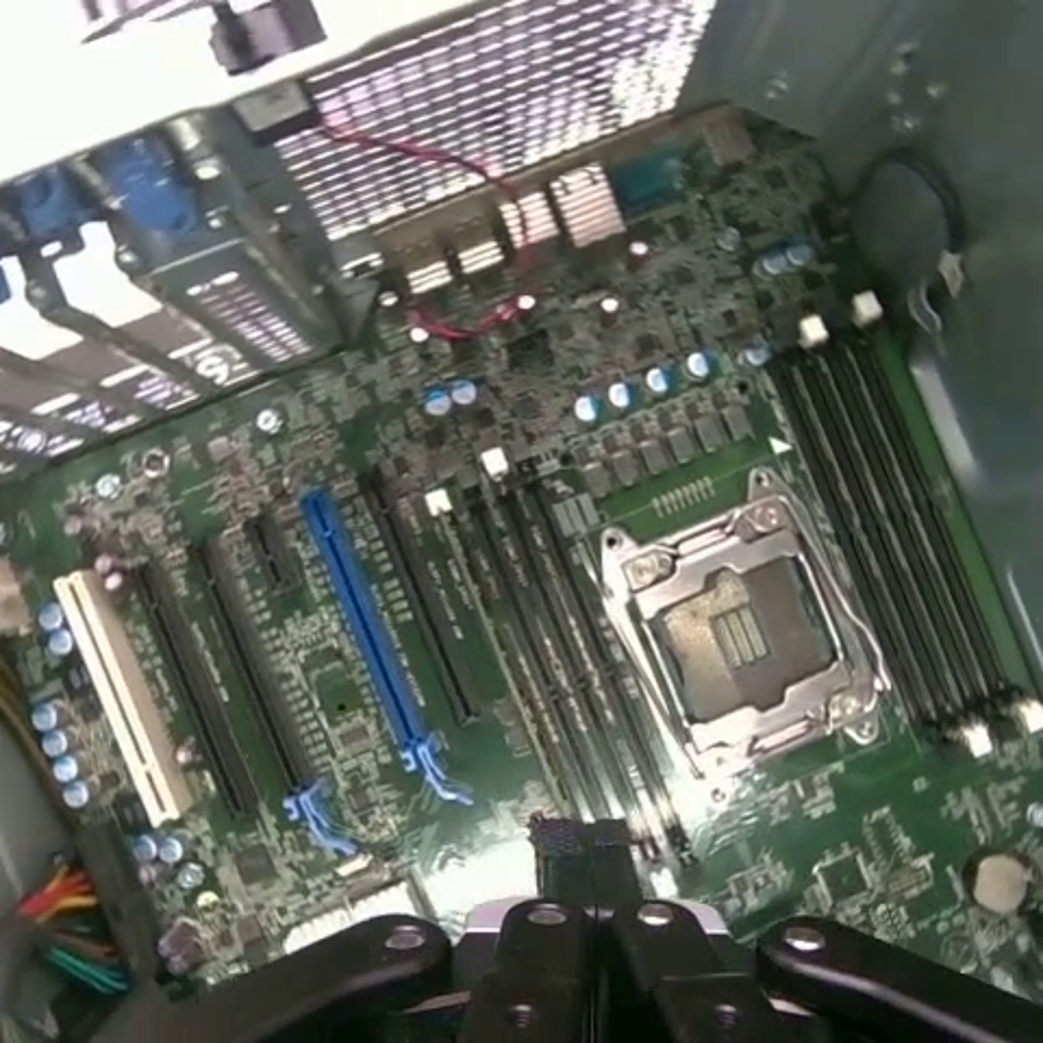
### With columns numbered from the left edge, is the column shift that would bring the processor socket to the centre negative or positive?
negative

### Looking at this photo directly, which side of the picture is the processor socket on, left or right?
right

